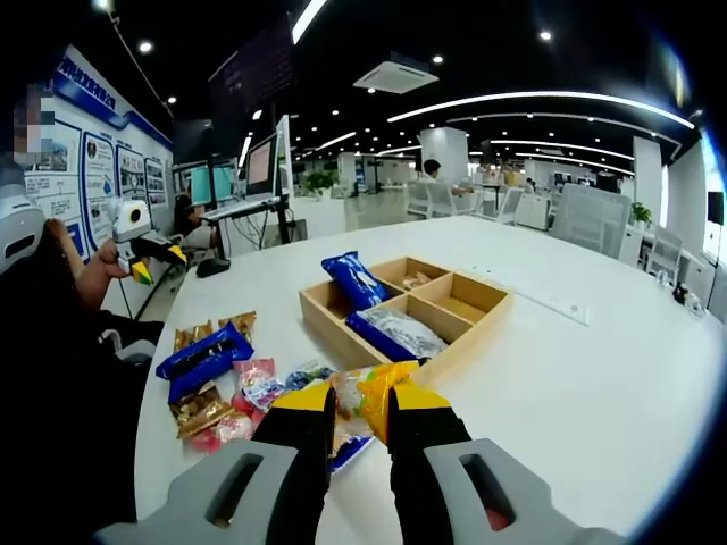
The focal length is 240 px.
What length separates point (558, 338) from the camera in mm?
229

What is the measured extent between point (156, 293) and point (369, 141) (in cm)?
514.1

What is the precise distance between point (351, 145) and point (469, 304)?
5522 millimetres

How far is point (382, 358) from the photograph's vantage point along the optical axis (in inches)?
7.33

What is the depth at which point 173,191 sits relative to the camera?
343.8cm

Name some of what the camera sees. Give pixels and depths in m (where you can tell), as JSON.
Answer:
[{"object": "blue cookie packet", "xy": [351, 279], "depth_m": 0.301}, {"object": "clear whitish packet", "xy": [398, 332]}, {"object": "yellow-orange snack packet", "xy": [366, 382], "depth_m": 0.101}, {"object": "wooden divided box", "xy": [454, 341]}]

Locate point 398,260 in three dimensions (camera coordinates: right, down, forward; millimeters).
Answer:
(61, -26, 400)

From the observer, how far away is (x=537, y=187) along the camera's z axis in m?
3.978

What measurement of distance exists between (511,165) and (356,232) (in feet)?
18.977

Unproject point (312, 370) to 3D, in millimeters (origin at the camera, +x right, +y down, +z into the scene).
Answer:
(-47, 92, 216)

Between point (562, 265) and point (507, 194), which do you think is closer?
point (562, 265)

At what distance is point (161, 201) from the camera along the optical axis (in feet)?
9.478

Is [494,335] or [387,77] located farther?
[387,77]

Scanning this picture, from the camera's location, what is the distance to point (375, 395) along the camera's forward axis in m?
0.095

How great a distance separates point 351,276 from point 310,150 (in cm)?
555.7

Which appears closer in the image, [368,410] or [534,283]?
[368,410]

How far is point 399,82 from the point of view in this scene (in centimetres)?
251.2

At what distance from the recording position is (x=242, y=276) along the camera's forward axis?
49.5 cm
